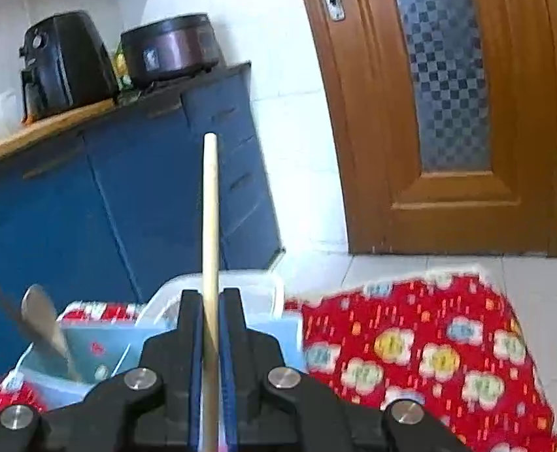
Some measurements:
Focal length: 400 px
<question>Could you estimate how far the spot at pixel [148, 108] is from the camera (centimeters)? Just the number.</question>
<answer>94.0</answer>
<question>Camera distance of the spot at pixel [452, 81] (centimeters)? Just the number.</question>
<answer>113.5</answer>
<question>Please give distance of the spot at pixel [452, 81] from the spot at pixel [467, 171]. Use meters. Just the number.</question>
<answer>0.303</answer>
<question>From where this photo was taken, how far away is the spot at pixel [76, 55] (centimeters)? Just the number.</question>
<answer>89.3</answer>
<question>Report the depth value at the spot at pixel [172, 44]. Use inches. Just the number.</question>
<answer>43.8</answer>
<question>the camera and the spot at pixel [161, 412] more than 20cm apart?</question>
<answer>no</answer>
